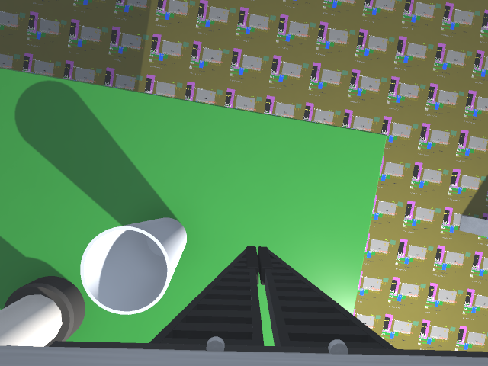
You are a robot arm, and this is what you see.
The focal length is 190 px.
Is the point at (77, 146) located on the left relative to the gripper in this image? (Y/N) Y
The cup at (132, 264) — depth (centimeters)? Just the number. 21.6
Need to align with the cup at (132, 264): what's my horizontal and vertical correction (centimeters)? left: 13.7, then down: 4.9
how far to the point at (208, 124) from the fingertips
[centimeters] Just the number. 18.2
